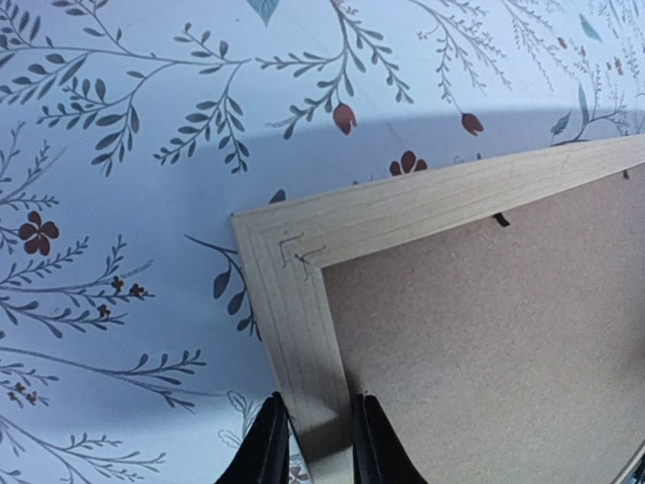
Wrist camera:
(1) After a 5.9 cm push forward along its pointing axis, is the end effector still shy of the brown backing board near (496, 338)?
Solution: no
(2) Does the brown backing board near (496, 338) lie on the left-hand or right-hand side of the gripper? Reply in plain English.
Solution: The brown backing board near (496, 338) is positioned to the gripper's right.
